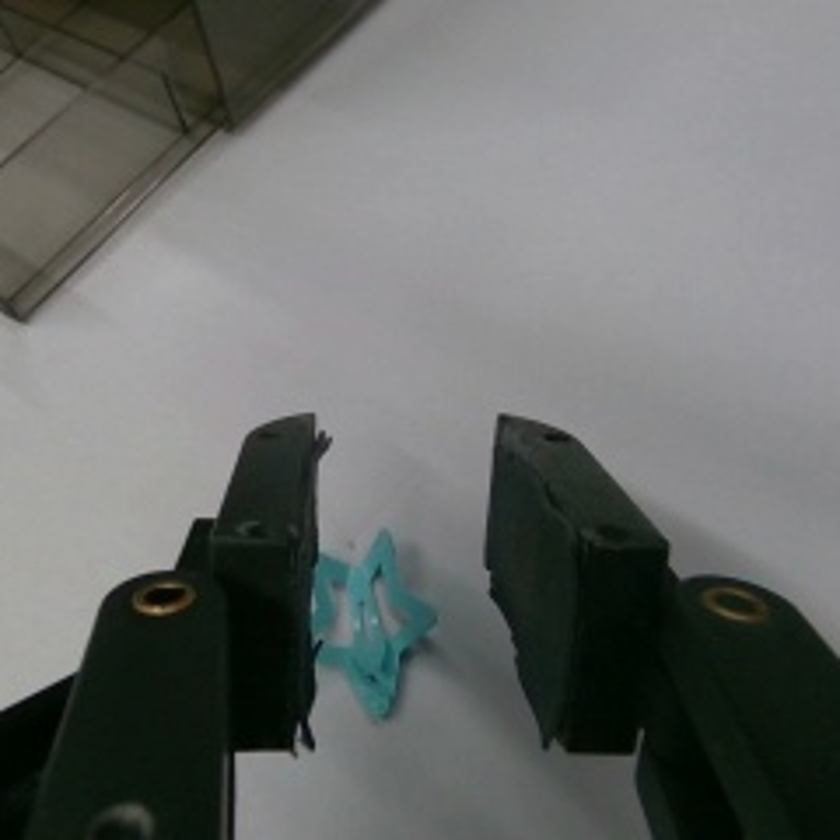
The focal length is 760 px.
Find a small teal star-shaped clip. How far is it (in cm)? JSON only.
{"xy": [369, 621], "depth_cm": 12.8}
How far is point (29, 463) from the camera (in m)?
0.156
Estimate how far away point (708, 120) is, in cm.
17.3
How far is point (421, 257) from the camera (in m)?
0.167
